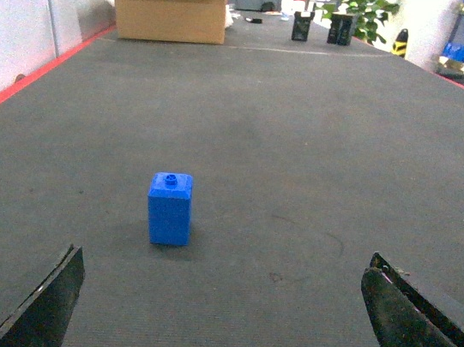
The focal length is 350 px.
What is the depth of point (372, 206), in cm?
48.6
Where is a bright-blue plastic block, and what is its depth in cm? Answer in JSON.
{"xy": [171, 190], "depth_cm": 36.7}
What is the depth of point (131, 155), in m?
0.584
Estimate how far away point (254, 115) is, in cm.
77.2
